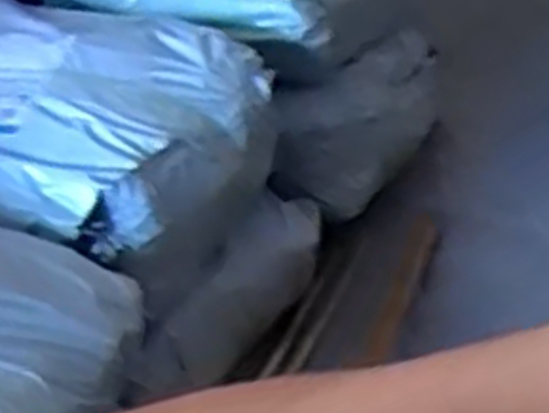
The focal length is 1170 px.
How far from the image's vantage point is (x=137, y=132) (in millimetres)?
1045

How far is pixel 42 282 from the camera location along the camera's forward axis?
95.3cm

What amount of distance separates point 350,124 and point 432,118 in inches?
6.37

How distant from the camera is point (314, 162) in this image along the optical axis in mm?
1240

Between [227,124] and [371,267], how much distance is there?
30.6 centimetres

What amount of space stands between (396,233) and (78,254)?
0.431 m

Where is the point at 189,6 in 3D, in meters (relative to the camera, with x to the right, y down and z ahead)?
(-0.088, -0.207, 1.235)

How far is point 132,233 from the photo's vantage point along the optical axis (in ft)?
3.239

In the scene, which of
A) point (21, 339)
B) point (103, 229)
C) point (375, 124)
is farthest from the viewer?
point (375, 124)

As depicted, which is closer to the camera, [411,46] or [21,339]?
[21,339]

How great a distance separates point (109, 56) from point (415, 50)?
0.375 meters

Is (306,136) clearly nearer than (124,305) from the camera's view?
No

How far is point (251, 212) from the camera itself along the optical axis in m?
1.119

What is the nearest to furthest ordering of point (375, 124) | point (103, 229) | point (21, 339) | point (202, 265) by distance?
point (21, 339), point (103, 229), point (202, 265), point (375, 124)

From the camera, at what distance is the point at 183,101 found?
3.542 feet

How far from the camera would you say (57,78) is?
42.39 inches

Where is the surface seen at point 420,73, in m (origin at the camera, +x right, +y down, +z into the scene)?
(0.164, -0.149, 1.313)

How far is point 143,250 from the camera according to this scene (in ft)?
3.338

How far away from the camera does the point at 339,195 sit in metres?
1.269

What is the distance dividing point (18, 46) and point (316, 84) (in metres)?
0.305

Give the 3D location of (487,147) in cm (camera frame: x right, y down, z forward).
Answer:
(25.2, -7.0, 138.1)

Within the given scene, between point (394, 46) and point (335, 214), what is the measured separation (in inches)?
7.51

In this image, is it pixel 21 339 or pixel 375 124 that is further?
pixel 375 124
